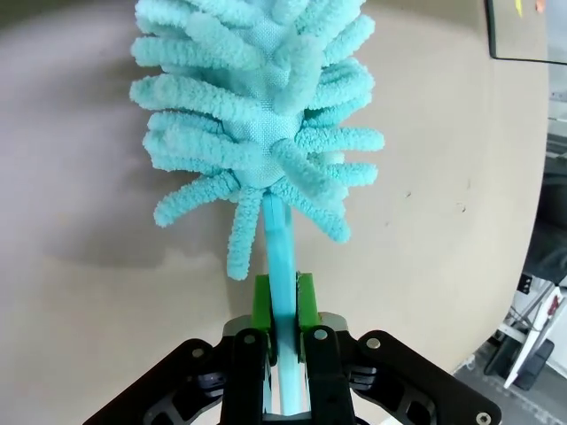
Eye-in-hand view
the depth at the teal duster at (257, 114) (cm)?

8.8 cm

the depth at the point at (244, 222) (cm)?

11.0 cm

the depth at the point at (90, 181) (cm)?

11.5 cm

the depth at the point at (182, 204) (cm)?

9.8 cm

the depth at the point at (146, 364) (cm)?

15.3 cm

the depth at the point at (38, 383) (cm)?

12.2 cm

